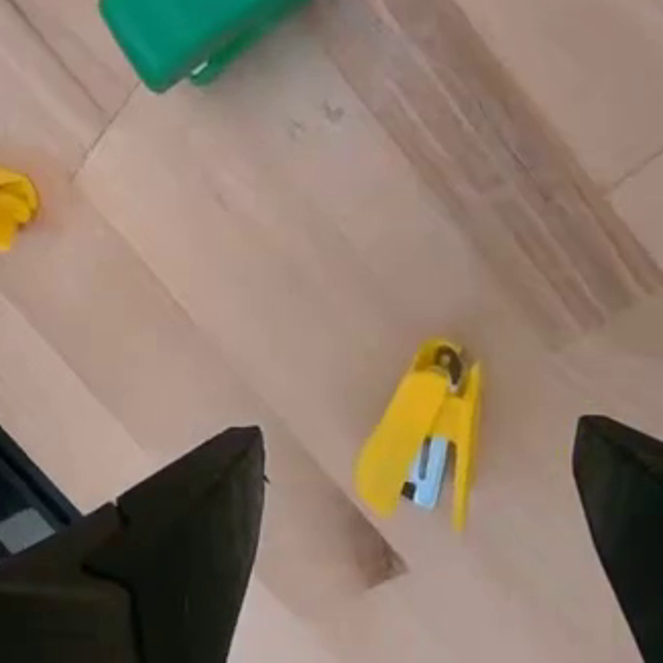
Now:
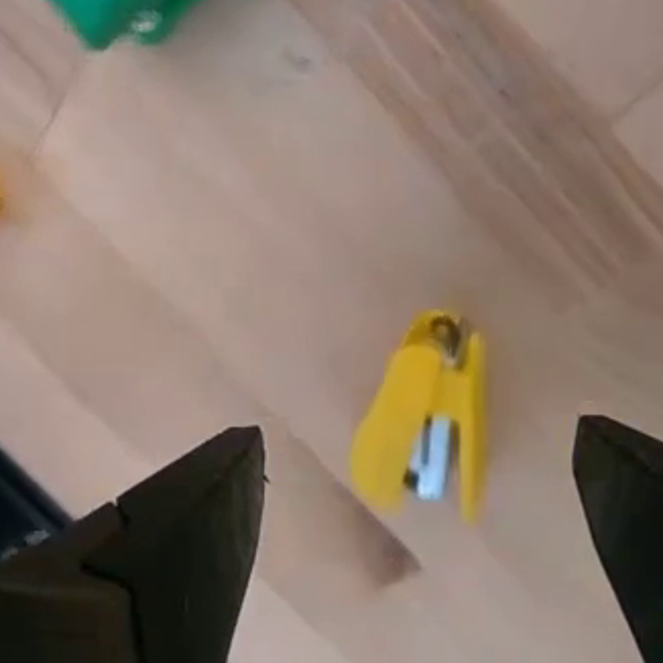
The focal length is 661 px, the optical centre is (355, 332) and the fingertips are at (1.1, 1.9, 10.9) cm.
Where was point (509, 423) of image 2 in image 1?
[499, 443]
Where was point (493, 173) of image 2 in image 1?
[501, 225]
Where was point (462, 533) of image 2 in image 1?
[451, 540]
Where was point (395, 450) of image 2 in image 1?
[396, 465]
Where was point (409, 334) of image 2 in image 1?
[416, 361]
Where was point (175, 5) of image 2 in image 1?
[229, 53]
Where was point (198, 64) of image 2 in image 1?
[240, 103]
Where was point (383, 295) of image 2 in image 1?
[391, 324]
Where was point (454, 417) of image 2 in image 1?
[452, 438]
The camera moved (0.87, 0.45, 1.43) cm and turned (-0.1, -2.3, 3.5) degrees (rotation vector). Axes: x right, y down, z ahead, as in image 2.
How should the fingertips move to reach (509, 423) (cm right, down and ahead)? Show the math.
In image 1: (499, 443)
Lens distortion: small
With the camera's turn undone = (499, 443) rotated by (0.1, 2.3, -3.5) degrees = (534, 433)
Parallax in x = 534 - 509 = 25 px
Pixels from centre = 534 - 355 = 179 px
Depth = (focal length × move right - pixels from centre × move ahead) / parallax = (661 × 0.87 - 179 × 1.43) / 25 = (575.07 - 255.97) / 25 = 319.1 / 25 = 12.8 cm
Right of the camera = (x - centre x) × depth / focal length = (509 - 355) × 12.8 / 661 = 3.0 cm
Down from the camera = (y - centre y) × depth / focal length = (423 - 332) × 12.8 / 661 = 1.8 cm
From the fingertips = (right, down, depth) - fingertips = (3.0, 1.8, 12.8) - (1.1, 1.9, 10.9) = (1.9, -0.1, 1.9) cm
Between the fingers? no
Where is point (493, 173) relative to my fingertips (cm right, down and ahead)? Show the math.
In image 1: (501, 225)
Lens distortion: small
With the camera's turn undone = (501, 225) rotated by (0.1, 2.3, -3.5) degrees = (522, 213)
Parallax in y = 213 - 173 = 40 px
Pixels from centre = 213 - 332 = -119 px
Depth = (focal length × move down - pixels from centre × move ahead) / parallax = (661 × 0.45 - (-119) × 1.43) / 40 = (297.45 - (-170.17)) / 40 = 467.62 / 40 = 11.7 cm
Right of the camera = (x - centre x) × depth / focal length = (493 - 355) × 11.7 / 661 = 2.4 cm
Down from the camera = (y - centre y) × depth / focal length = (173 - 332) × 11.7 / 661 = -2.8 cm
From the fingertips = (right, down, depth) - fingertips = (2.4, -2.8, 11.7) - (1.1, 1.9, 10.9) = (1.3, -4.7, 0.8) cm
Between the fingers? no
